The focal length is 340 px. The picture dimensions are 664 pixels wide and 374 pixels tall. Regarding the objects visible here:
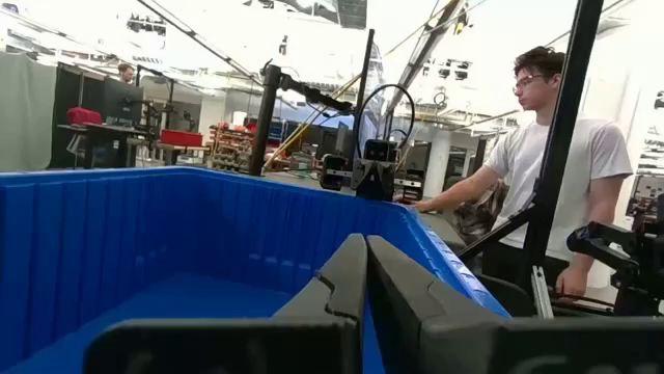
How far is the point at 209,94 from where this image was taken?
5.00 metres

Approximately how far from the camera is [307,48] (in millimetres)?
4794

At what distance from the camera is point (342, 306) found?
61 mm

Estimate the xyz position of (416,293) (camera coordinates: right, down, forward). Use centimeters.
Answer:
(1.6, 2.1, 6.7)

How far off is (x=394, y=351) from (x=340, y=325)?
0.05 meters

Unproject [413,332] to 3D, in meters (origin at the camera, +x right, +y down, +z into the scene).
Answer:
(0.015, 0.026, 0.062)

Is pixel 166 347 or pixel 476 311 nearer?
pixel 166 347

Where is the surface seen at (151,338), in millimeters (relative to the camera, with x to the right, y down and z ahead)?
(-19, 15, 34)

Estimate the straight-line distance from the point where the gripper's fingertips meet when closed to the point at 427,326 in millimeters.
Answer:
54

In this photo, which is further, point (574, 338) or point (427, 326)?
point (427, 326)

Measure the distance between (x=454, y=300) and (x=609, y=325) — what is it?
0.101 feet

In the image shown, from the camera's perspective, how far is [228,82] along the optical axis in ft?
16.40

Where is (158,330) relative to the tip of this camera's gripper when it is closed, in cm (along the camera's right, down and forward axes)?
(-2.8, -0.5, -7.5)

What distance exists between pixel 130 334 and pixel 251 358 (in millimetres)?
13

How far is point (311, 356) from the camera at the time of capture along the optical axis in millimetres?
35

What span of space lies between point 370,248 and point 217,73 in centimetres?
543.2

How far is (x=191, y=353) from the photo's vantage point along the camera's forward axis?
0.04 metres

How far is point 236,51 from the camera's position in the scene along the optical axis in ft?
15.93

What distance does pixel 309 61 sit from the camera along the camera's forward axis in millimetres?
4822

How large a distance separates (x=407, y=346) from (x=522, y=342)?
3.5cm

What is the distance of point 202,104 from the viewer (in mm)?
5033
